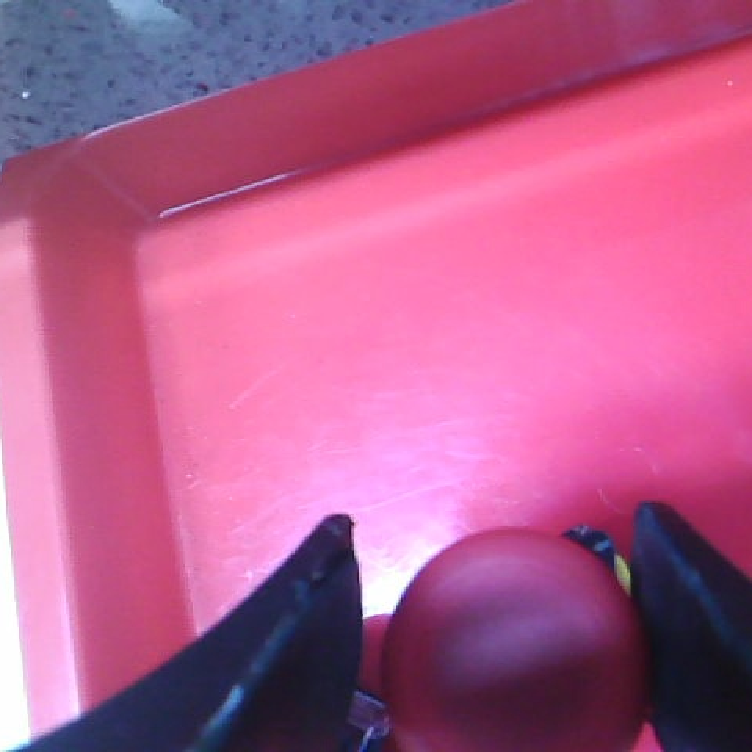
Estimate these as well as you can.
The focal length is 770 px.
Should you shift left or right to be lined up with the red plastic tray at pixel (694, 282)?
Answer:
right
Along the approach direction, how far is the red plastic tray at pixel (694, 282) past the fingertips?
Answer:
3.6 inches
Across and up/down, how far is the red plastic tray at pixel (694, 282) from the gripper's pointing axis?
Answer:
right: 1.9 inches and up: 0.8 inches
